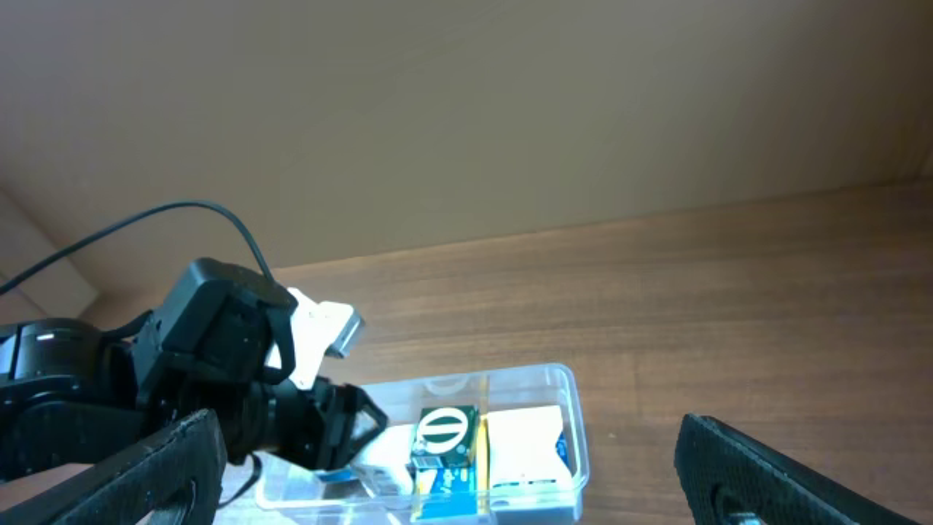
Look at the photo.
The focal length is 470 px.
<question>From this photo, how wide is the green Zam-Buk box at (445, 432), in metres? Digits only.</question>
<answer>0.064</answer>
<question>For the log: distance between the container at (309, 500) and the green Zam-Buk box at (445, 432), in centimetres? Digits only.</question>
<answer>16.6</answer>
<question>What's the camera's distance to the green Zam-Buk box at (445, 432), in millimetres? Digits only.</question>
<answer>494</answer>
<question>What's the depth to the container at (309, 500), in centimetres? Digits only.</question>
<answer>50.4</answer>
